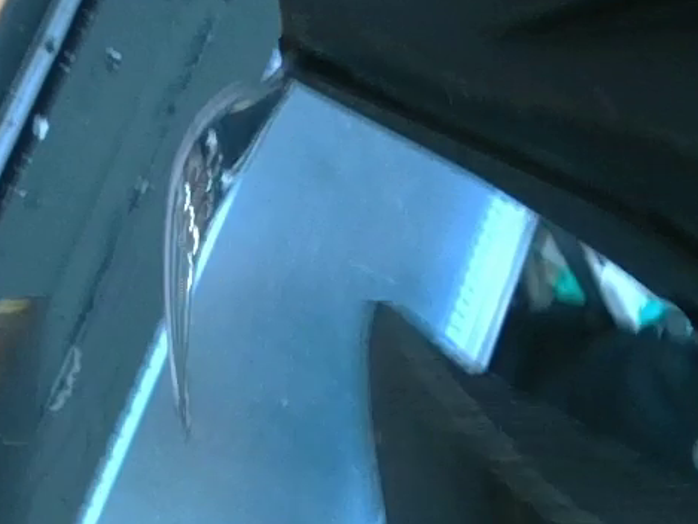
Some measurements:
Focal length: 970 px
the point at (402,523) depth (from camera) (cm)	12.6
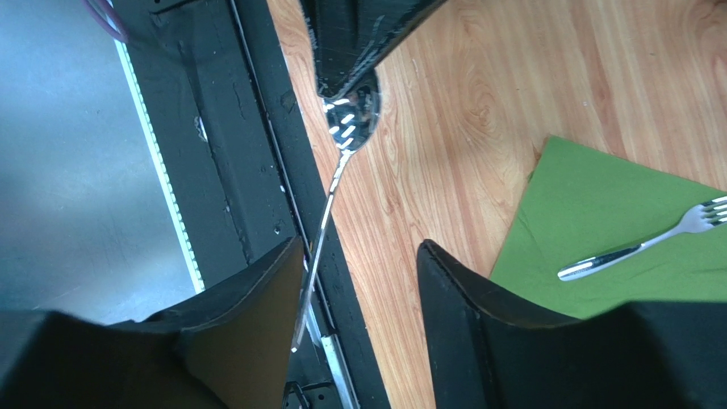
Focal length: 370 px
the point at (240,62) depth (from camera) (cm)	36.3
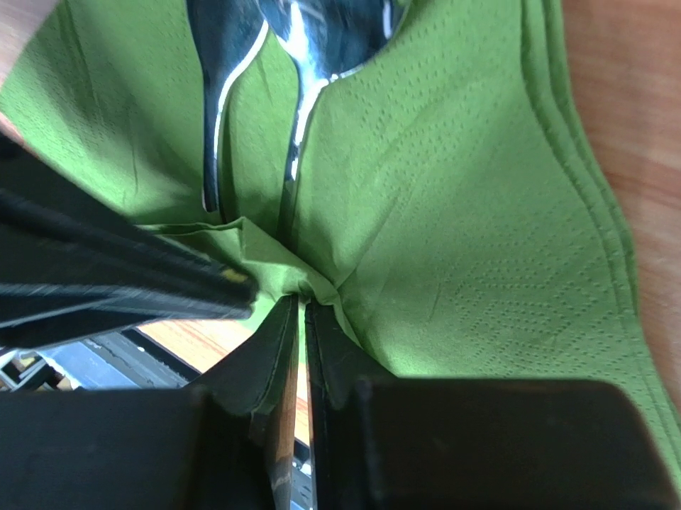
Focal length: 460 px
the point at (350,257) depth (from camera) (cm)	12.5
